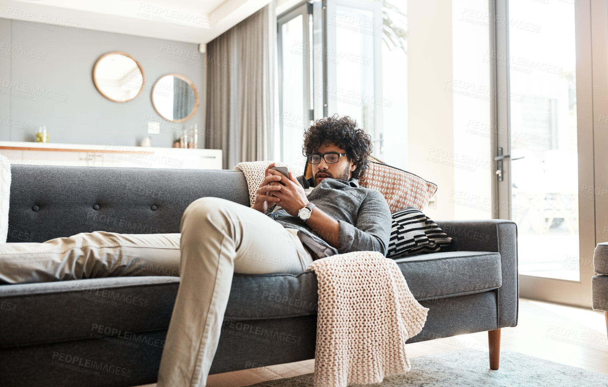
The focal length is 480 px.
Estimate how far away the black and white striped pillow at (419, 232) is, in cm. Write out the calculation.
Opposite edges: (389, 239), (452, 239)
Physical size ~ 23.5 cm
Size in pixels = 452 - 389 = 63 px
Distance from the camera = focal length * physical size / size in pixels = 480 * 23.5 / 63 = 179.0 cm
